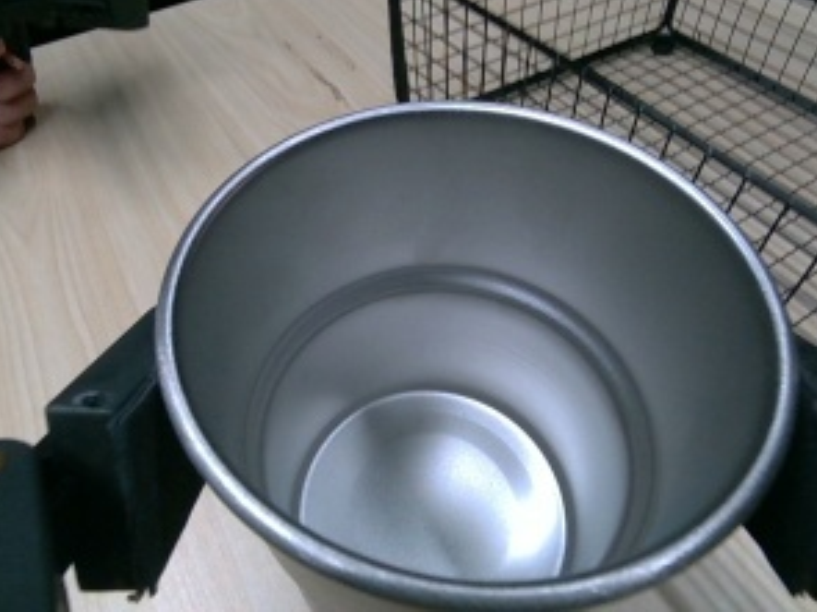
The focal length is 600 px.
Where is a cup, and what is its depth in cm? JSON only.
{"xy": [474, 364], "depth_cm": 12.5}
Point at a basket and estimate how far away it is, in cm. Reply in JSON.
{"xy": [721, 101], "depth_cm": 35.5}
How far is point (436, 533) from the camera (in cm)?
11.0
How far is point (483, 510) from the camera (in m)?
0.11
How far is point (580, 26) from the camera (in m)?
0.42
